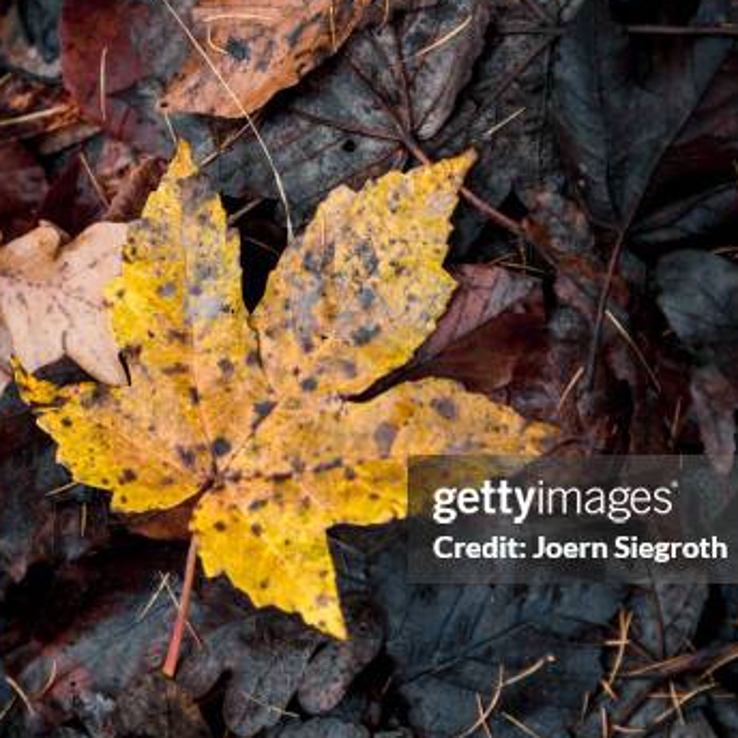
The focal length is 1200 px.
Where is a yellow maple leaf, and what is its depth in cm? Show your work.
Position in the image: (277, 380)
Edge pixels: (119, 509), (470, 161)
Span in the image = √((470 − 119)² + (509 − 161)²) = 494 px
True span ≈ 11.3 cm
Depth = focal length × true span / span in the image = 1200 × 11.3 / 494 = 27.4 cm
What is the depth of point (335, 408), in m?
0.272
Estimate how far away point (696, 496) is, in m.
0.288
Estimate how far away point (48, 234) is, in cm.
30.4
